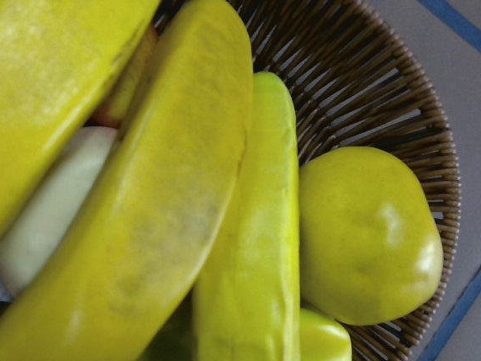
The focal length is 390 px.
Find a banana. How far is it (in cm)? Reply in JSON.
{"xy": [246, 292], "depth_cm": 11.5}
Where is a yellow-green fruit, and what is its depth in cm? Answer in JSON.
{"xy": [372, 256], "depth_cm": 14.1}
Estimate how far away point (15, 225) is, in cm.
11.9
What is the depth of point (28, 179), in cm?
10.4
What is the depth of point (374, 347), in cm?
19.3
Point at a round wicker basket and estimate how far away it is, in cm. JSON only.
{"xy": [360, 88], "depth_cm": 19.2}
